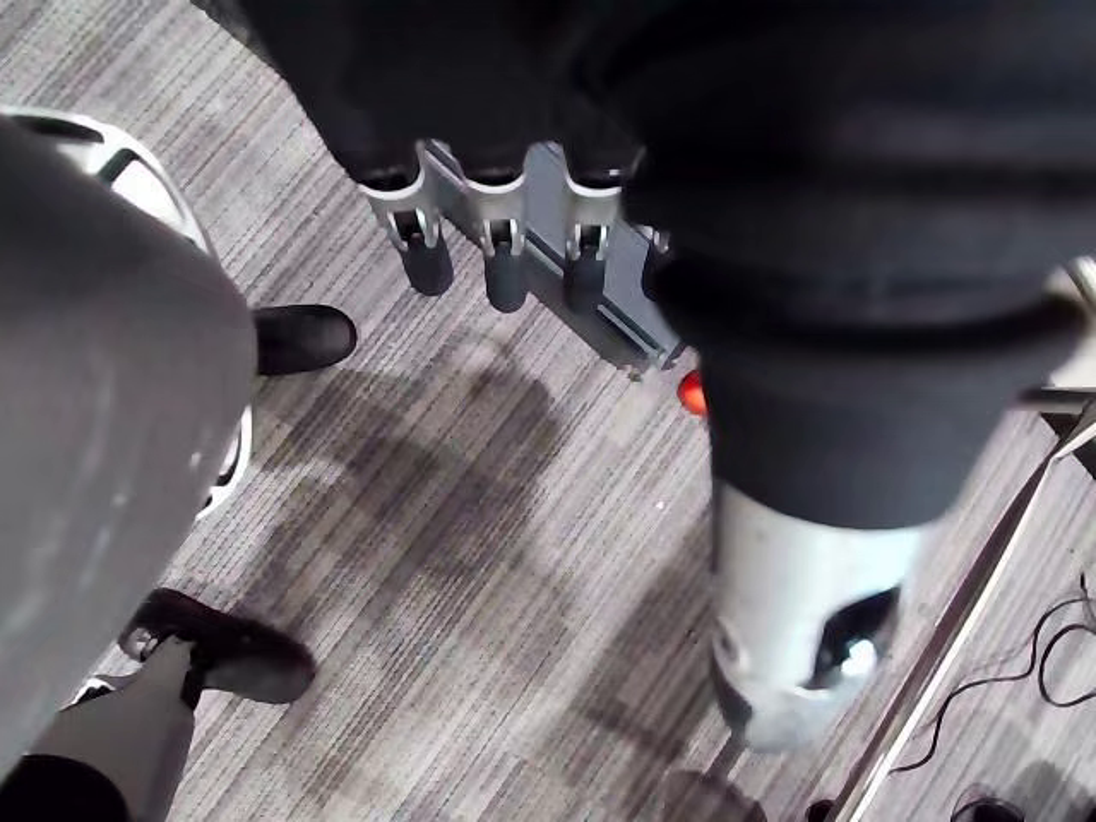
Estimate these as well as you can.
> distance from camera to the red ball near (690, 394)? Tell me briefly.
Maybe 582 millimeters.
